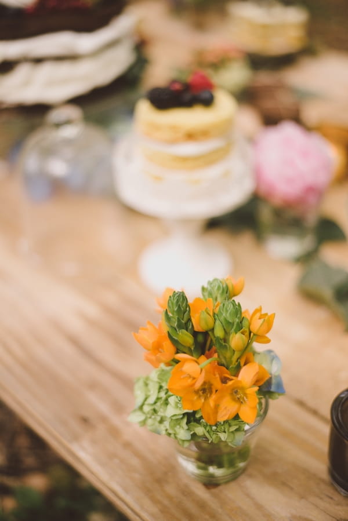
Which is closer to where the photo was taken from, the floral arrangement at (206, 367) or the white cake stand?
floral arrangement

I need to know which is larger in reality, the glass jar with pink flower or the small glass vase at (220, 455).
glass jar with pink flower

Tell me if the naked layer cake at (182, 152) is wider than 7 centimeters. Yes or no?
Yes

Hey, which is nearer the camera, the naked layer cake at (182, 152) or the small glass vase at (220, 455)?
small glass vase

